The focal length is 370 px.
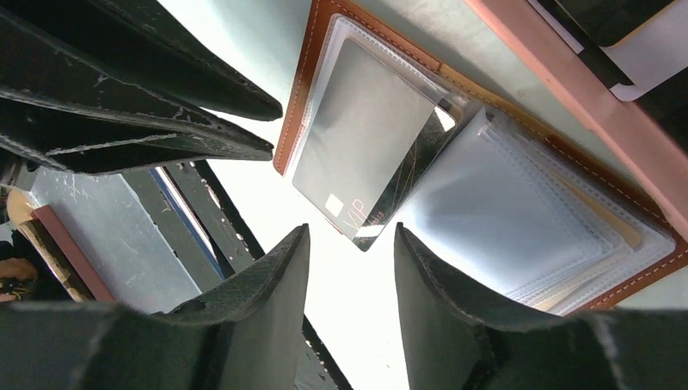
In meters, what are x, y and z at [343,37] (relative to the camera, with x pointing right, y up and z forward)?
(0.000, 0.061, 0.144)

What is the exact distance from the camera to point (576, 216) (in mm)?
114

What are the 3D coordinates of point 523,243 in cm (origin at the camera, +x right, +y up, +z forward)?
(6.2, -1.7, 12.7)

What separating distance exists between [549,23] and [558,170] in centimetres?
4.5

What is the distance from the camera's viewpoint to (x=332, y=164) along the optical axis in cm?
16.8

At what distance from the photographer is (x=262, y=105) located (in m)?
0.154

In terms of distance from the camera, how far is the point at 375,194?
161 millimetres

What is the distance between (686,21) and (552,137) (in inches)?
1.82

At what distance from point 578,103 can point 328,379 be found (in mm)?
288

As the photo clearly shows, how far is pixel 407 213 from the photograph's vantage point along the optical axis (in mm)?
158

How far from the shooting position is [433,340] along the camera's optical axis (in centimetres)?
7.4

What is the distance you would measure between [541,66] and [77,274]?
2.215ft

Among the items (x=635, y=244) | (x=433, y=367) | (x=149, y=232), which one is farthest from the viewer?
(x=149, y=232)

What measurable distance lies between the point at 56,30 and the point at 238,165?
0.423 ft

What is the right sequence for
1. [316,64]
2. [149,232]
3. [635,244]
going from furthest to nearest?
[149,232]
[316,64]
[635,244]

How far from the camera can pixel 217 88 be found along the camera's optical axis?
0.141 meters

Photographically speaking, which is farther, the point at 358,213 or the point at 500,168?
the point at 358,213

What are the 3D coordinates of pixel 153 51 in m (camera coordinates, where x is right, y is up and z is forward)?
(-0.063, 0.048, 0.124)

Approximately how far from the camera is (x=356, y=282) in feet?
0.733

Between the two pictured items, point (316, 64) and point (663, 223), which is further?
point (316, 64)

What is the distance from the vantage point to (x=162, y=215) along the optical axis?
33.3 cm

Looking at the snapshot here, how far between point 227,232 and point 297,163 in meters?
0.125

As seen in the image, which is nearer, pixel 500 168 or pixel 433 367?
pixel 433 367
